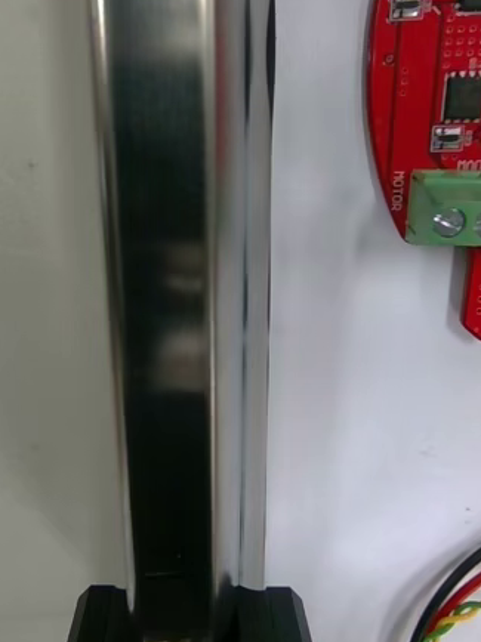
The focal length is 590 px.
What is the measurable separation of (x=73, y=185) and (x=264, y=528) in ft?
0.229

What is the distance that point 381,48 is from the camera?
0.263ft

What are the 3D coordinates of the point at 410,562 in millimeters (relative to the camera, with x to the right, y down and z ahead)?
(33, 47, 115)

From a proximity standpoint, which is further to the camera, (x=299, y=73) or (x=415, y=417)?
(x=415, y=417)

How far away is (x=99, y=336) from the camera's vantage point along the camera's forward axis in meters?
0.095

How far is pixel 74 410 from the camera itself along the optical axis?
3.90 inches

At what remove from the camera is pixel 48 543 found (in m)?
0.109

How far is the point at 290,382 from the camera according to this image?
100 millimetres

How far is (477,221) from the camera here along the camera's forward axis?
8.1 cm

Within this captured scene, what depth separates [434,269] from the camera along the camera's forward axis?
95 millimetres

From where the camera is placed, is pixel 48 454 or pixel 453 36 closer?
pixel 453 36

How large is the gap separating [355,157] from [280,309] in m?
0.026

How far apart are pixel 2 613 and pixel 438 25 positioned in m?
0.129

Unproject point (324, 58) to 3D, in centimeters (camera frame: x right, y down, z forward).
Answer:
(1.2, -3.7, 8.2)

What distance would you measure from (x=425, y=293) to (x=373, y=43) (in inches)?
1.52

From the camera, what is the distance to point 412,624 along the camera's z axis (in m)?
0.121

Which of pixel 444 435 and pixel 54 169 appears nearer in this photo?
pixel 54 169

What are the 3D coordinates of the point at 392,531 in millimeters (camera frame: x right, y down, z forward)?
(29, 40, 113)

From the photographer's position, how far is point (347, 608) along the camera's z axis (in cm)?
11.8
